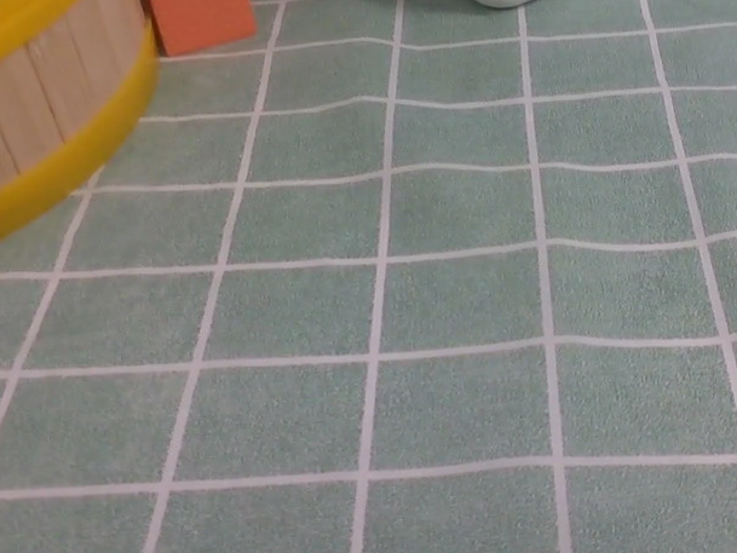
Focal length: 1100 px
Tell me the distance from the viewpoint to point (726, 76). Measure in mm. 371 mm
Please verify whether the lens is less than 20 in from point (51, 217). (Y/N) Y
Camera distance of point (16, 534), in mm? 270 mm
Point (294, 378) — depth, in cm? 29.4 cm
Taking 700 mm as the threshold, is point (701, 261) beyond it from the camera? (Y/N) N
